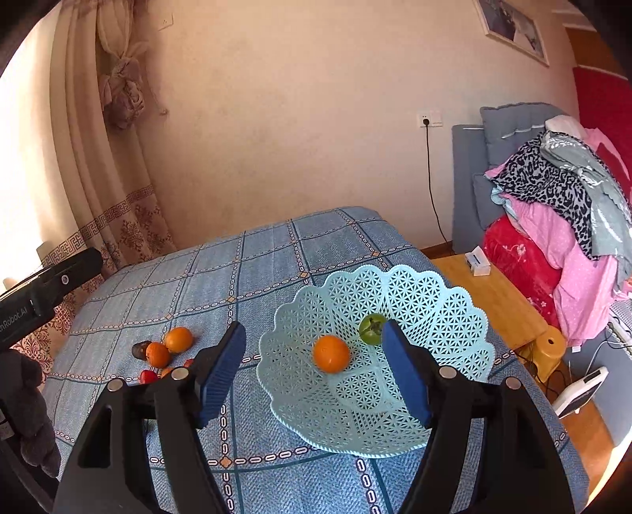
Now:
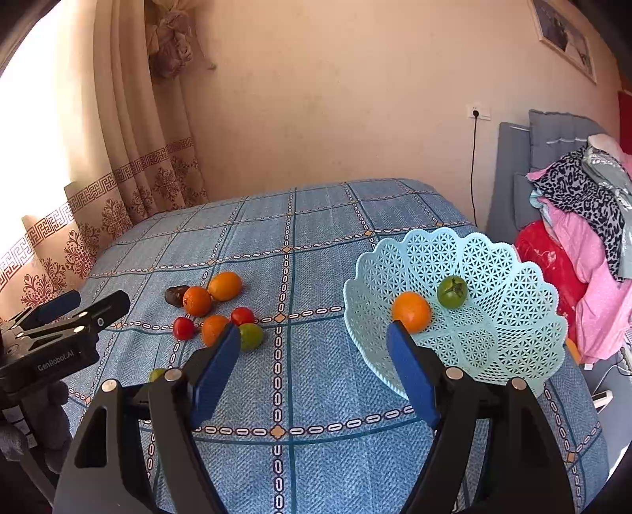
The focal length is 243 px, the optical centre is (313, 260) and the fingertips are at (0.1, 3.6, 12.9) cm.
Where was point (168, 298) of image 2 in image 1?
[134, 353]
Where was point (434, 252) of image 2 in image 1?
[358, 290]
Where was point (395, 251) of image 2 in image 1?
[316, 296]
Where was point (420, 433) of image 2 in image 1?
[343, 463]
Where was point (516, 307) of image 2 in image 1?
[446, 334]
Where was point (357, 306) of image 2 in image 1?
[276, 355]
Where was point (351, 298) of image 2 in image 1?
[269, 349]
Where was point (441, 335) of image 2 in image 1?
[364, 372]
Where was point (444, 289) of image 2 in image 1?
[363, 328]
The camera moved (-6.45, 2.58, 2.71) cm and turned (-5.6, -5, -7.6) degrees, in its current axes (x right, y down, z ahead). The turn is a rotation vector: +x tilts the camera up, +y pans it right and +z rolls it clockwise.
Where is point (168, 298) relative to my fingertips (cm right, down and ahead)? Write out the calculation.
In image 1: (134, 353)
Lens distortion: too large to triangulate
Depth by eye ≈ 27.6 cm
Right of the camera ≈ -19.2 cm
Down from the camera ≈ 4.9 cm
Offset = (right, down, depth) − fingertips = (-19.2, 4.9, 27.6) − (0.1, 3.6, 12.9) = (-19.3, 1.3, 14.7) cm
Is that point where the fingertips would close? no
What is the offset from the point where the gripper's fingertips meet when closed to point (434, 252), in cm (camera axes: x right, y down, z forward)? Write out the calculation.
In image 1: (358, 290)
Lens distortion: too large to triangulate
Depth by eye ≈ 25.7 cm
Right of the camera ≈ 13.9 cm
Down from the camera ≈ -0.9 cm
Offset = (right, down, depth) − fingertips = (13.9, -0.9, 25.7) − (0.1, 3.6, 12.9) = (13.8, -4.5, 12.8) cm
Is that point where the fingertips would close? no
